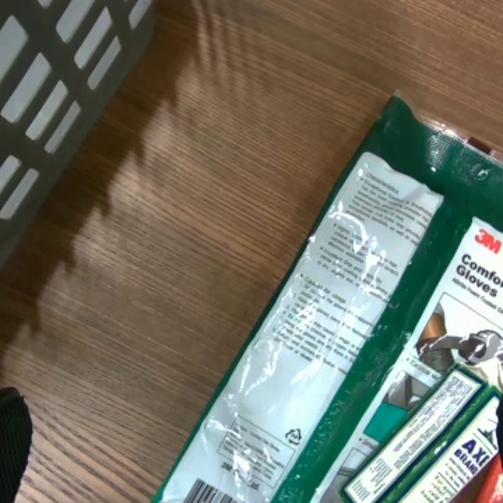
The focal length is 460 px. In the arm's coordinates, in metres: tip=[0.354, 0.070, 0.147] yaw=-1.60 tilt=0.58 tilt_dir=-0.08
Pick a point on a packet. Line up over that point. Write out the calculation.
Packet: at (301, 390)
Where the gripper would land: (256, 351)
Offset right in the picture: about 0.023 m
Offset up in the picture: about -0.019 m
Picture right, in the arm's axes = (cos(yaw), sin(yaw)) = (cos(-1.60), sin(-1.60)) = (-0.029, -1.000)
Picture up, in the arm's axes = (-sin(yaw), cos(yaw)) = (1.000, -0.029)
Move = offset right * picture right + offset up * picture up = 0.023 * (-0.029, -1.000) + (-0.019) * (1.000, -0.029) = (-0.020, -0.022) m
New position = tip + move = (0.354, 0.070) + (-0.020, -0.022) = (0.334, 0.048) m
Distance to move = sqrt((-0.020)^2 + (-0.022)^2) = 0.030 m
Lined up before the move (within 0.02 m)? 0.030 >= 0.02, so no
